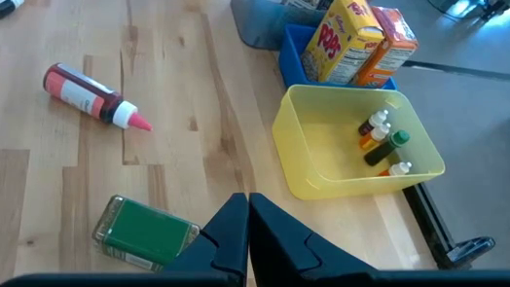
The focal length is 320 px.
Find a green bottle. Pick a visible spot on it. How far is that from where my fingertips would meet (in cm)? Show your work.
Where the fingertips would meet: at (254, 211), depth ~ 10.9 cm
Green bottle: at (397, 139), depth ~ 38.4 cm
Ahead = object depth - fingertip depth = 38.4 - 10.9 = 27.5 cm
Right of the fingertips ~ 20.1 cm
Down from the fingertips ~ -4.0 cm
Straight-line distance = sqrt(ahead**2 + right**2 + down**2) = sqrt(27.5**2 + 20.1**2 + (-4.0)**2) = 34.3 cm
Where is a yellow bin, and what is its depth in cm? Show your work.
Pixel: (324, 112)
Edges: (277, 145), (425, 131)
Size in the image = sqrt((425 - 277)**2 + (145 - 131)**2) = 149 px
Actual size ~ 18.9 cm
Depth = focal length * actual size / size in the image = 320 * 18.9 / 149 = 40.6 cm
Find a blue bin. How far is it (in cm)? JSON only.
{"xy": [298, 34], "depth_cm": 45.4}
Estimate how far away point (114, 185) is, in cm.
31.8
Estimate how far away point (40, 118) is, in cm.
33.1
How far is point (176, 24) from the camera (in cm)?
46.5
